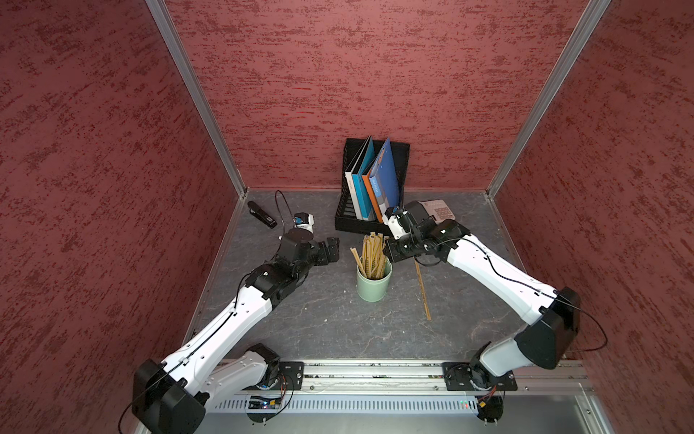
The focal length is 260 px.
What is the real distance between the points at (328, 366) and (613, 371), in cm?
76.4
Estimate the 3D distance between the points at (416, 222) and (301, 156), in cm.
68.7
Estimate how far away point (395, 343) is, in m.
0.82
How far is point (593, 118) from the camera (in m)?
0.74
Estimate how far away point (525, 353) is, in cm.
47.7
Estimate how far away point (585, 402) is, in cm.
72.6
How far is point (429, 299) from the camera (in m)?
0.90
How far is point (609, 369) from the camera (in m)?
0.69
